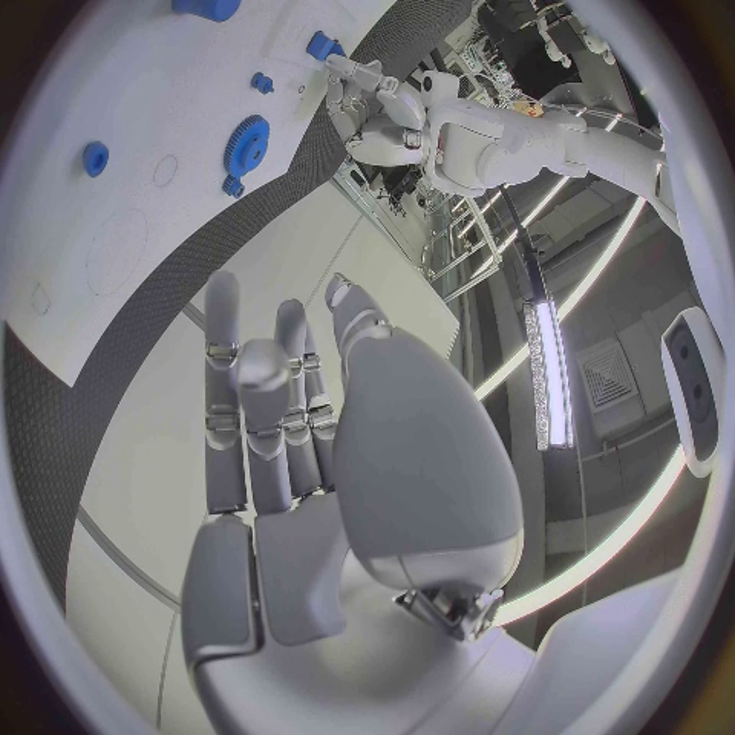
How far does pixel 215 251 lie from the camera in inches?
10.45

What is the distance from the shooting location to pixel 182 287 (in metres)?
0.229

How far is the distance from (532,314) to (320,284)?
903 mm

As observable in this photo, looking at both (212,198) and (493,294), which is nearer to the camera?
(212,198)

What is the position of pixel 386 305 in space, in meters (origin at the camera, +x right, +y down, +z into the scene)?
(0.141, -0.262, 1.077)

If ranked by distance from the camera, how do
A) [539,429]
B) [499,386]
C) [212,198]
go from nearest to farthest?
[212,198] < [539,429] < [499,386]

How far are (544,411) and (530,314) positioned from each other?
0.242 m

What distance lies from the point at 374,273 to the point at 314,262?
12.50 inches

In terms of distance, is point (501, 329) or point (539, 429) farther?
point (501, 329)

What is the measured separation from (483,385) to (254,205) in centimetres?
213.3

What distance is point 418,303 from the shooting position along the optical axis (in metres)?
1.156

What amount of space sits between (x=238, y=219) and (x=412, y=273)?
1.027 m

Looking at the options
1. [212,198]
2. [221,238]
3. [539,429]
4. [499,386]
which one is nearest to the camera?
[212,198]

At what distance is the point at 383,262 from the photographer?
42.22 inches

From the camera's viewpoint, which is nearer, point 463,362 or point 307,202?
point 307,202

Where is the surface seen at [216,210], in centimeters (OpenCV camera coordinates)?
(-18.0, -15.8, 19.3)

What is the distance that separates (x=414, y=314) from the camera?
114.9 cm

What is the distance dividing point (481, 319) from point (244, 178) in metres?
2.496

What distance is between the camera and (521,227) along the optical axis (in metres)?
0.496

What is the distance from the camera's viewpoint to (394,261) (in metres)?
1.092

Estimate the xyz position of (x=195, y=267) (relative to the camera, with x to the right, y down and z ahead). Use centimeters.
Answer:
(-24.4, -11.8, 23.3)

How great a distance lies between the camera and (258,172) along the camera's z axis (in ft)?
0.713

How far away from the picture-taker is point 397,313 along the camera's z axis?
43.83 inches
